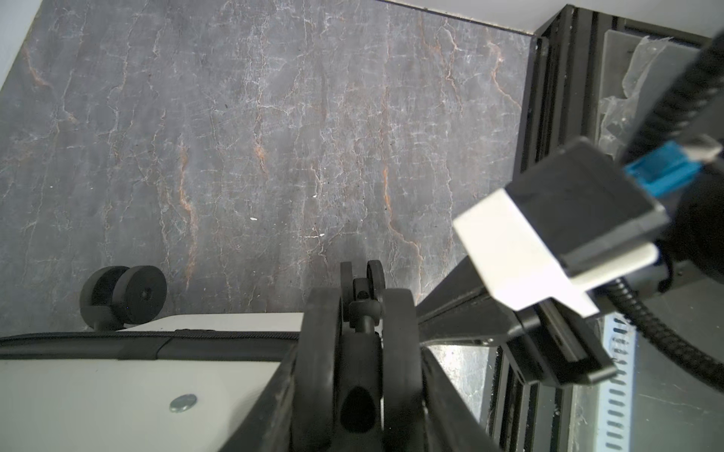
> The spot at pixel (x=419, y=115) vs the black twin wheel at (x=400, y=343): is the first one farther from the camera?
Yes.
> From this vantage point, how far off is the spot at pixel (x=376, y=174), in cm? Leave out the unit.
33.6
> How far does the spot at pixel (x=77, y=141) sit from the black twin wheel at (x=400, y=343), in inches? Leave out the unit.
18.6
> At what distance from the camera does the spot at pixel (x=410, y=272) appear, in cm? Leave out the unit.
31.7
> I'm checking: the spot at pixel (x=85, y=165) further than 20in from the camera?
No.
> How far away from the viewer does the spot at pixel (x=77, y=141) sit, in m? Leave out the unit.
0.327
